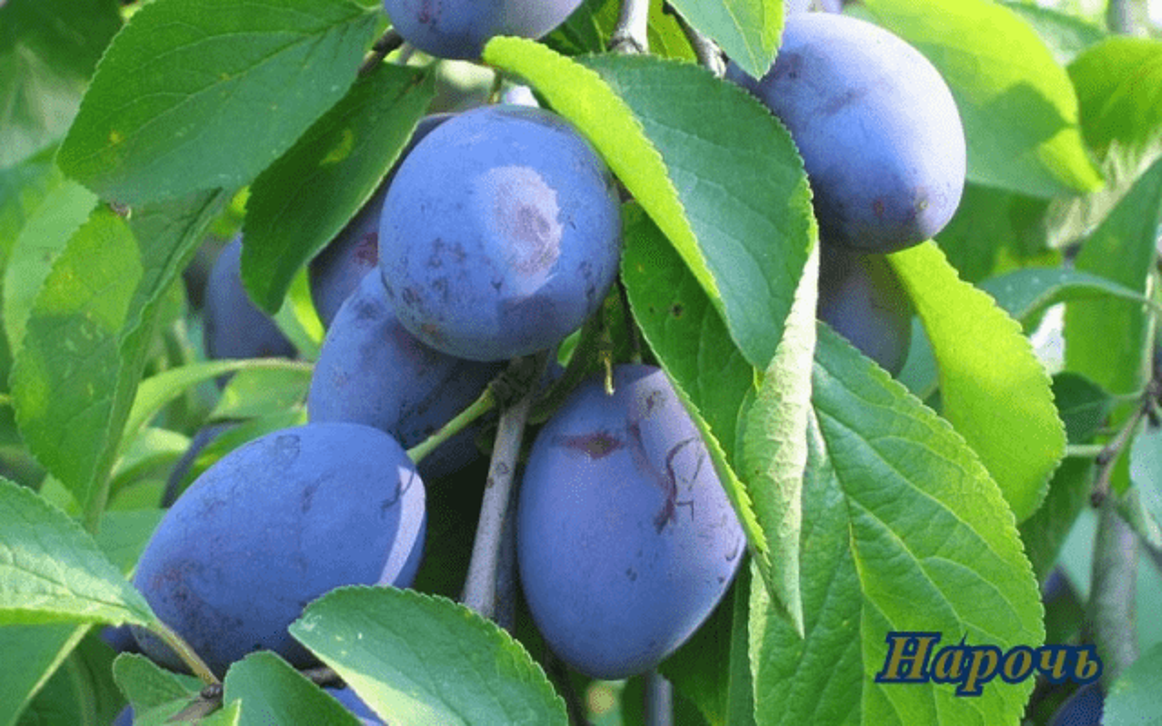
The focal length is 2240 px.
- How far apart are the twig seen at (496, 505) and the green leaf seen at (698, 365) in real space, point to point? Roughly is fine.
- Close to 4 cm.
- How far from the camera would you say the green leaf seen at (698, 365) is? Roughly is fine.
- Its depth is about 32 cm.
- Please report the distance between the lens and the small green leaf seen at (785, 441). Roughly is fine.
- I'd estimate 31 cm.
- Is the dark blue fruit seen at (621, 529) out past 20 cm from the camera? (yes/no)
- Yes
